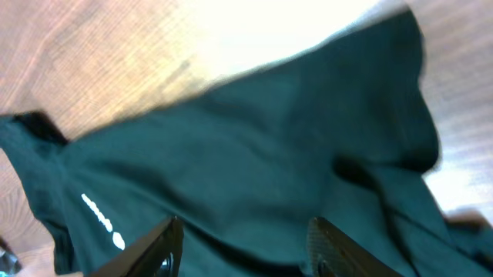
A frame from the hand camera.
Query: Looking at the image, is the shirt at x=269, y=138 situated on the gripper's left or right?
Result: right
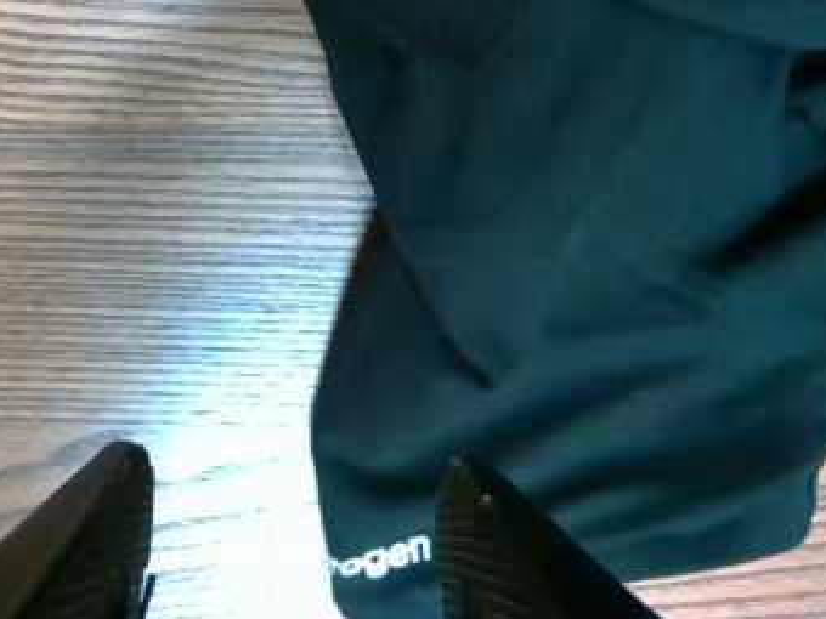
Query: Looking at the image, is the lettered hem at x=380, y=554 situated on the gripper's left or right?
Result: right
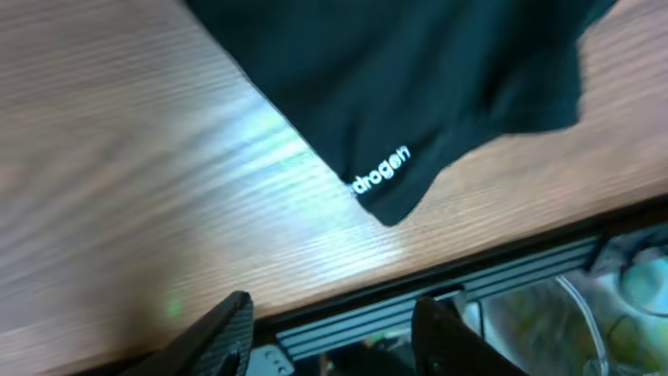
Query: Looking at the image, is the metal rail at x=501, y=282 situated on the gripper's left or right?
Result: right
